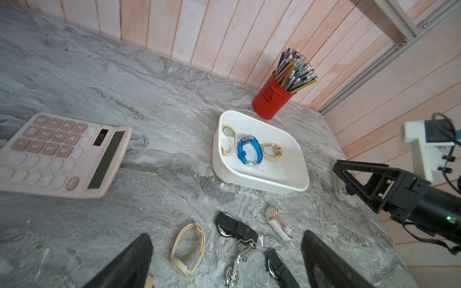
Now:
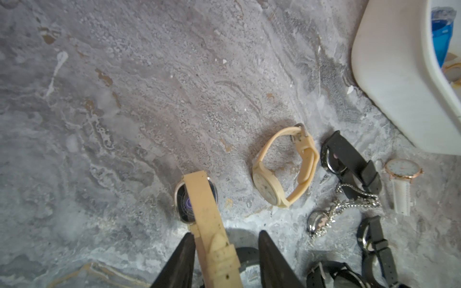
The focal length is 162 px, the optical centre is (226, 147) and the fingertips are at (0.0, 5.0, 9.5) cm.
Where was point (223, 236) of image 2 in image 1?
out of view
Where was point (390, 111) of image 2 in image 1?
[248, 185]
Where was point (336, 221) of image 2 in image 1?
[245, 267]
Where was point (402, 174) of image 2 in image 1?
[270, 216]
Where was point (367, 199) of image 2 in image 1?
[248, 244]
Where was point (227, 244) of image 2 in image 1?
out of view
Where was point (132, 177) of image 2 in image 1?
out of view
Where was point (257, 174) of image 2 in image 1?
[172, 264]
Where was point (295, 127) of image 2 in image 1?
[190, 223]
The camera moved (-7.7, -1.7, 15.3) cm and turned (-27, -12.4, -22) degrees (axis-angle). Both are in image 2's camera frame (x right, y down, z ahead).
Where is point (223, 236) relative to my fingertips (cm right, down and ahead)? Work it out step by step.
Same point in image 1: out of view, so can't triangulate
Depth ≈ 9.0 cm
Right of the camera ≈ -0.2 cm
Down from the camera ≈ 4.7 cm
Offset = (right, down, depth) - fingertips = (-0.2, 4.7, 9.0) - (0.0, 5.0, 9.5) = (-0.2, -0.3, -0.5) cm
Would closing now pinch that exact spot? yes
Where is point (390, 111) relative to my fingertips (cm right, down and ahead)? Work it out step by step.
Same point in image 1: (248, 185)
Lens distortion: small
Without the rotation = (248, 185) rotated by (27, 12.4, 22) degrees = (283, 122)
Parallax in x = 283 - 390 = -107 px
Pixels from centre = 283 - 226 = 57 px
Depth = (focal length · move right - pixels from centre · move ahead) / parallax = (162 · (-7.7) - 57 · 15.3) / (-107) = (-1247.4 - 872.1) / (-107) = -2119.5 / (-107) = 19.8 cm
Right of the camera ≈ 20.2 cm
Down from the camera ≈ -4.1 cm
Offset = (right, down, depth) - fingertips = (20.2, -4.1, 19.8) - (0.0, 5.0, 9.5) = (20.2, -9.1, 10.3) cm
Would closing now pinch that exact spot? no
